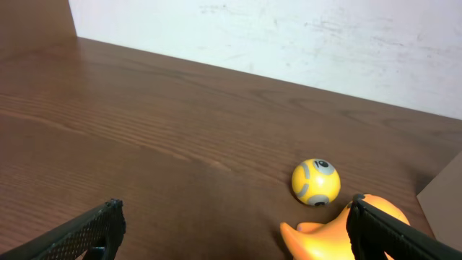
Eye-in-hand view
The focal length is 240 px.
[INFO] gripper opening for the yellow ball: 5.6 cm
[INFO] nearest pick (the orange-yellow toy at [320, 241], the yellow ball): the orange-yellow toy
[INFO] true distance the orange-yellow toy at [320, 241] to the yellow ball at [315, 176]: 8.5 cm
